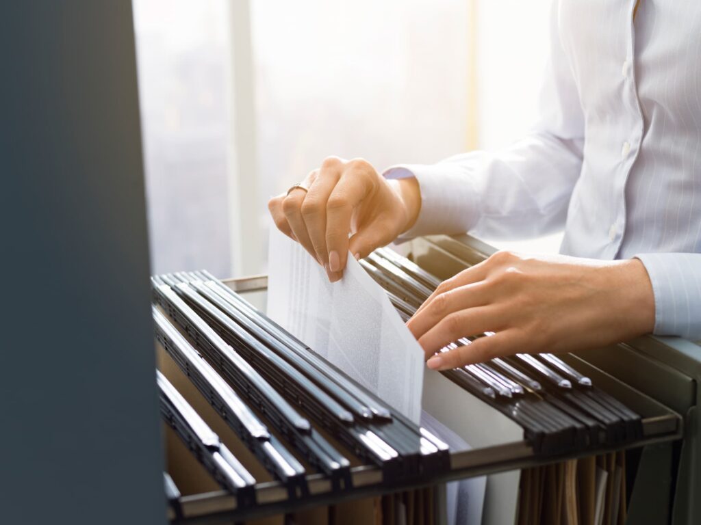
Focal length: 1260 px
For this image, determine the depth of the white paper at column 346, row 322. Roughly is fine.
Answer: 97 centimetres
